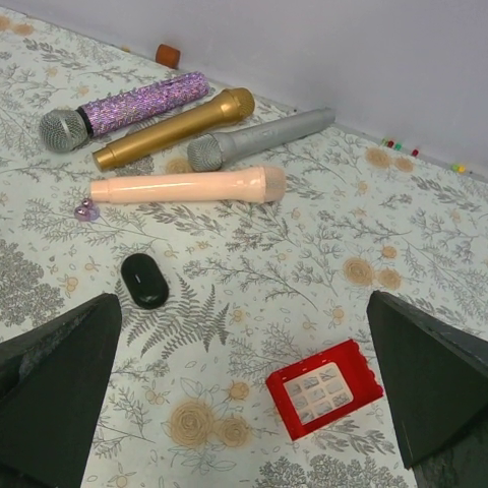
If we cropped this photo down to only its left half, would the black oval charging case at column 144, row 280 still be in it?
a. yes
b. no
Answer: a.
Of the right or left border of the picture, which does the black oval charging case at column 144, row 280 sit away from?
a. right
b. left
Answer: a.
